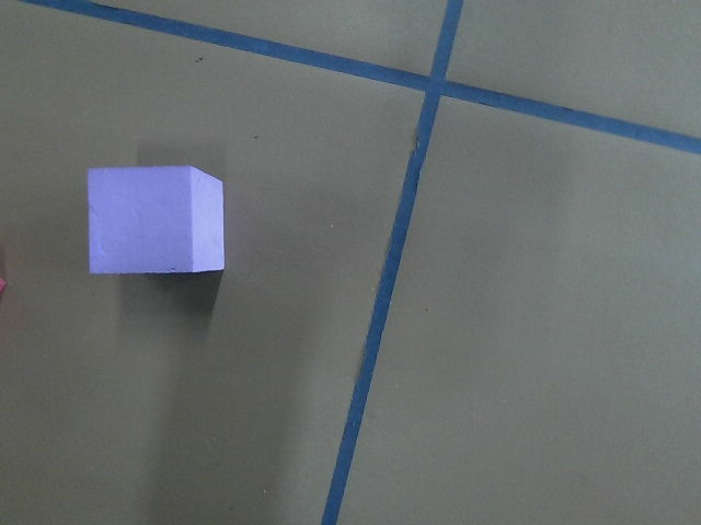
The image puts the purple block at 154,219 at a depth of 28.3 centimetres.
Measured point to point, the purple block at 154,219 and the surface at 35,238 are 12.8 centimetres apart.
From the surface at 621,435 to the surface at 599,20 it is 27.6 centimetres.
